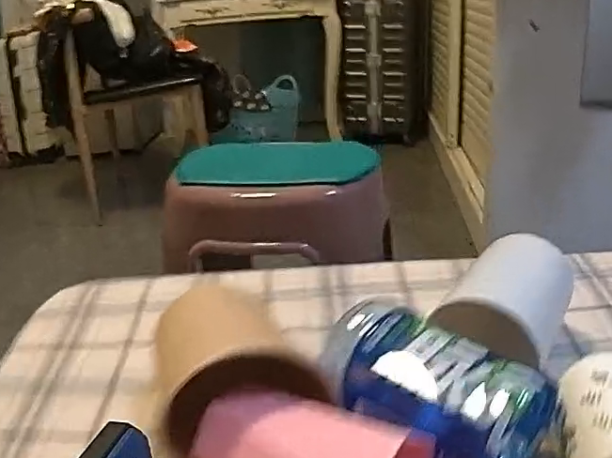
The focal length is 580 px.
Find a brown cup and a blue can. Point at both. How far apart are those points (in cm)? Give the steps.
Brown cup: pixel (221, 344), depth ~ 24.9 cm
Blue can: pixel (488, 408), depth ~ 24.4 cm
Offset across the image ~ 12.1 cm
Depth offset = 24.9 - 24.4 = 0.5 cm
Straight-line distance = sqrt(offset across the image**2 + depth offset**2) = sqrt(12.1**2 + 0.5**2) = 12.1 cm
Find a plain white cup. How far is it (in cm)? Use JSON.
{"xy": [607, 400], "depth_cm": 25.0}
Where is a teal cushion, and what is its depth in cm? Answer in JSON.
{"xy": [331, 162], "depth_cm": 85.4}
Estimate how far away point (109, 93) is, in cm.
164.4
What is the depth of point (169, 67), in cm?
168.9
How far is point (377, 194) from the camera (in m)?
0.85
